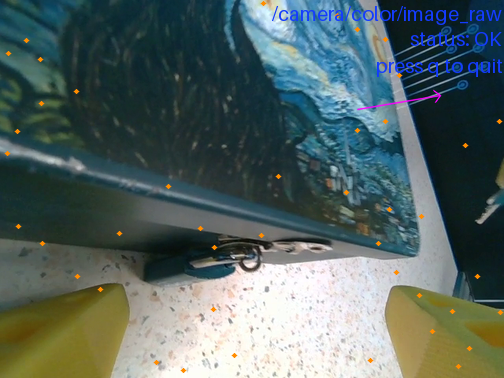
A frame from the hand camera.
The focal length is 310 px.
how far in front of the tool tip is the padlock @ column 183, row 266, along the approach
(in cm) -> roughly 1 cm
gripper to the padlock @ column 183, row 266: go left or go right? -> left
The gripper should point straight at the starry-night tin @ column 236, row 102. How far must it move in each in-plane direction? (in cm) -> 0 cm left and 6 cm up
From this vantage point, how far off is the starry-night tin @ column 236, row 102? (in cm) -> roughly 6 cm
